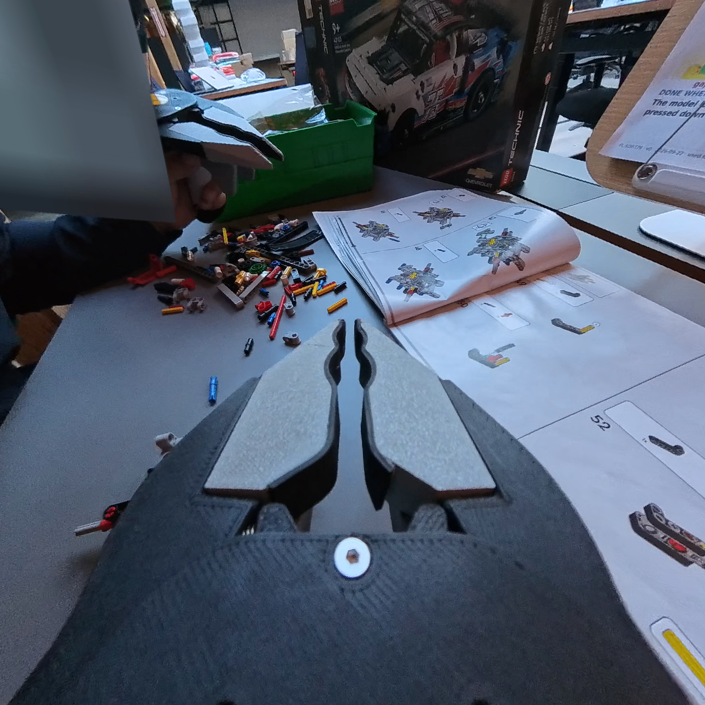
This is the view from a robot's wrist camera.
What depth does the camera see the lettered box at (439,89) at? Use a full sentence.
Relative to the camera, the lettered box at (439,89) sits at a depth of 424 mm.

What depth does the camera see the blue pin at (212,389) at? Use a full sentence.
Relative to the camera, the blue pin at (212,389) sits at a depth of 232 mm.

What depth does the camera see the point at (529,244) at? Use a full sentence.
Relative to the camera, the point at (529,244) sits at a depth of 273 mm.

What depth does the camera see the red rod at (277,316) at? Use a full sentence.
Relative to the camera, the red rod at (277,316) sits at a depth of 289 mm.

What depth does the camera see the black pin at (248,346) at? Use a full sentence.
Relative to the camera, the black pin at (248,346) sits at a depth of 264 mm.

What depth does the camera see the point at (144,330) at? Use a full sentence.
Relative to the camera, the point at (144,330) sits at a depth of 309 mm.

